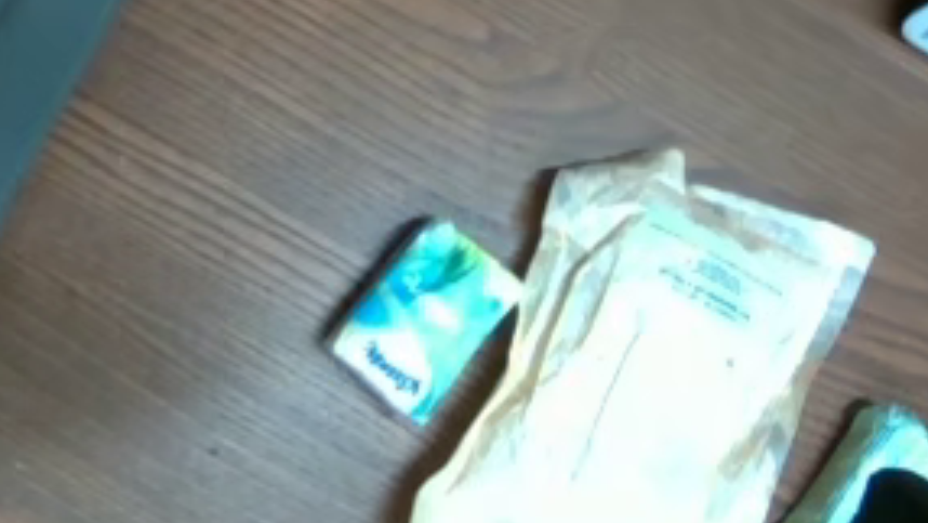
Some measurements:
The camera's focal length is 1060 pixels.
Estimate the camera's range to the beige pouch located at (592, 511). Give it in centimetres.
43.6 centimetres
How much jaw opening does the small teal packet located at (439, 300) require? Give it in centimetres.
5.1 centimetres
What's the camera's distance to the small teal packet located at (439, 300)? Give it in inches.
17.3 inches
